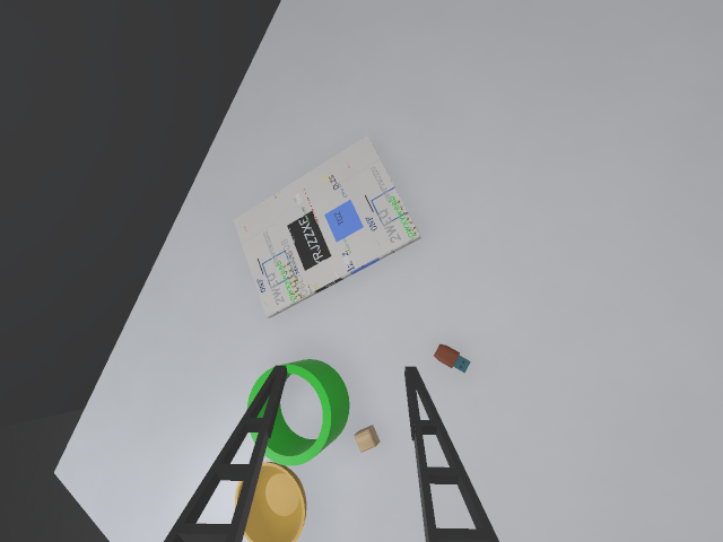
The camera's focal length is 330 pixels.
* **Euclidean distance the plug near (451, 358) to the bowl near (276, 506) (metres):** 0.25
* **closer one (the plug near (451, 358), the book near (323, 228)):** plug
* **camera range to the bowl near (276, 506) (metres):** 0.35
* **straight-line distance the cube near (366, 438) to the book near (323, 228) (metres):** 0.23
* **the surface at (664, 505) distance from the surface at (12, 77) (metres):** 0.76
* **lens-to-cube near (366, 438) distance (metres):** 0.32
